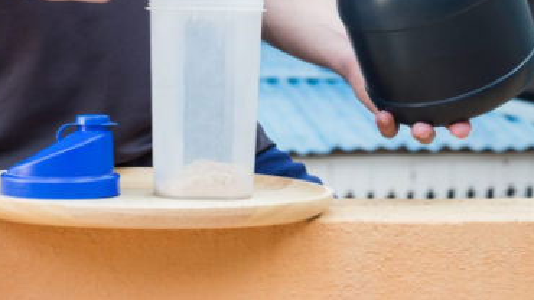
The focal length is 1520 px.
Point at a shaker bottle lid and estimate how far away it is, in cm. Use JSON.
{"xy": [68, 165], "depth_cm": 124.4}
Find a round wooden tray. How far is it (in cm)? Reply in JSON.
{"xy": [88, 212], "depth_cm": 118.8}
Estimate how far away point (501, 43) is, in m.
1.313
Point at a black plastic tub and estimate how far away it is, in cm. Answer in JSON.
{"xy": [433, 3], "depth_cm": 129.0}
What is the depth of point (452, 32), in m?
1.297
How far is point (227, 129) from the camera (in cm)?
127.6
